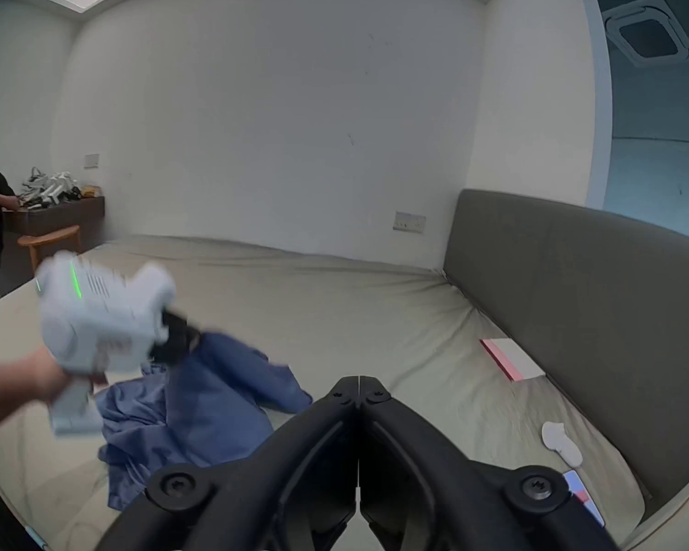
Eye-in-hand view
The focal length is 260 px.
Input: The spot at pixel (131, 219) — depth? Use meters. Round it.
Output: 1.3
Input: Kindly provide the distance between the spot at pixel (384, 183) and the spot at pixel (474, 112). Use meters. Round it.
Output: 0.7
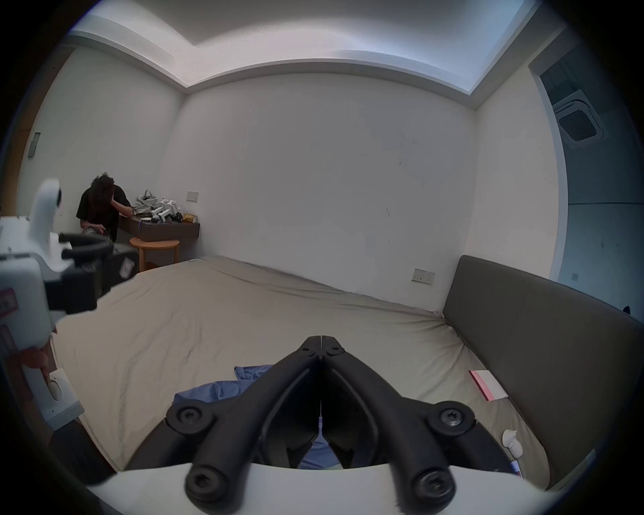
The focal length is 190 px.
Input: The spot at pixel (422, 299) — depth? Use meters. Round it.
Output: 1.3
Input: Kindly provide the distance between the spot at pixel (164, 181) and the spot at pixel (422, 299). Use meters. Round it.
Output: 2.9
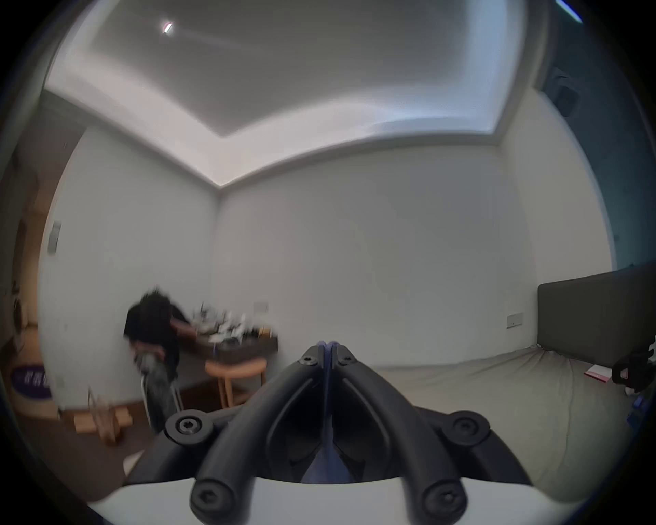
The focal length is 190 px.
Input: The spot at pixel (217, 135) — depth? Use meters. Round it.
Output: 1.5
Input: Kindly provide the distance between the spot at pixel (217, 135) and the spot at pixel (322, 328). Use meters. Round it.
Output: 2.1
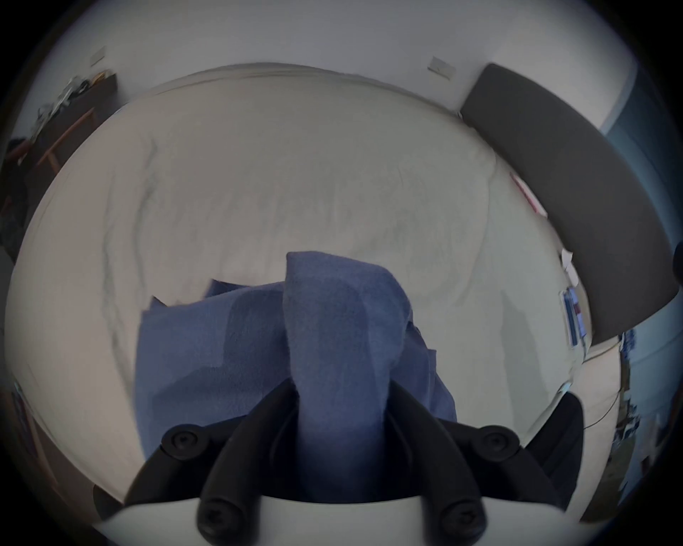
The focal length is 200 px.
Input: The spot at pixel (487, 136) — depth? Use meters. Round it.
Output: 0.7
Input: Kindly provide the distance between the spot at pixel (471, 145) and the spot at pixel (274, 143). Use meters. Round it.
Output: 0.7
